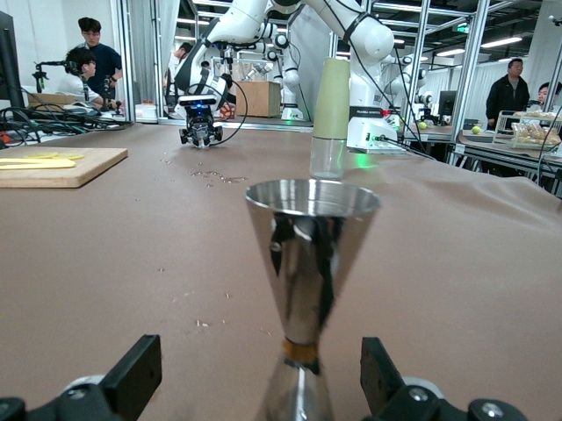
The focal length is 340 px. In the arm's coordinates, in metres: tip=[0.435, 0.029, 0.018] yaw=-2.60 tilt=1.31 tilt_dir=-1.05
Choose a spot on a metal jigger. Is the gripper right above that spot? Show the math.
Metal jigger: at (311, 223)
Going straight down, the gripper lands at: (262, 393)
Gap right in the picture ≈ 0.015 m
Gap up in the picture ≈ -0.041 m (as if seen from straight overhead; perspective puts the point's pixel above the landing spot)
Picture right, in the arm's axes = (cos(yaw), sin(yaw)) = (cos(-2.60), sin(-2.60)) = (-0.857, -0.516)
Picture up, in the arm's axes = (-sin(yaw), cos(yaw)) = (0.516, -0.857)
Move = gap right · picture right + gap up · picture up = 0.015 · (-0.857, -0.516) + (-0.041) · (0.516, -0.857) = (-0.034, 0.027) m
New position = tip + move = (0.435, 0.029) + (-0.034, 0.027) = (0.401, 0.056) m
Distance to move = √((-0.034)² + 0.027²) = 0.043 m
Lined up (within 0.02 m)? 0.043 ≥ 0.02, so no
